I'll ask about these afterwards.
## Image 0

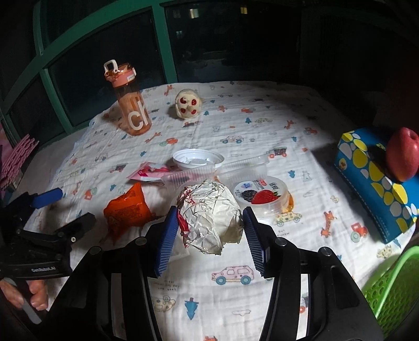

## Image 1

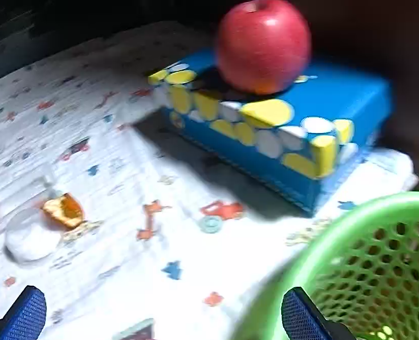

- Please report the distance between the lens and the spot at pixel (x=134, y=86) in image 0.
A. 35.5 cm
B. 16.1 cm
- A
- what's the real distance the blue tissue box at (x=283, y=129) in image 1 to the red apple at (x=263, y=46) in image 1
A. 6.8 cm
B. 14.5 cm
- A
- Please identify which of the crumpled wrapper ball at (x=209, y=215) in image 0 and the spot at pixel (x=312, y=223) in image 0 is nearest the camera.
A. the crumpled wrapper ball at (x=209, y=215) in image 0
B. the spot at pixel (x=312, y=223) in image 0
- A
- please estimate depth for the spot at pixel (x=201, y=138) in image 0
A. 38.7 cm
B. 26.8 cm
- A
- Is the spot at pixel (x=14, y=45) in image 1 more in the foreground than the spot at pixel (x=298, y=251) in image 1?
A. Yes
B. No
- B
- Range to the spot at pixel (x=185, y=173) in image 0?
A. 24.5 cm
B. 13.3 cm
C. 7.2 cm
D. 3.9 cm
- A
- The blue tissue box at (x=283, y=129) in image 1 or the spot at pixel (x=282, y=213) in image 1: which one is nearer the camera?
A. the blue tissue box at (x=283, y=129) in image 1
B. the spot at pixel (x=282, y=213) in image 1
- A
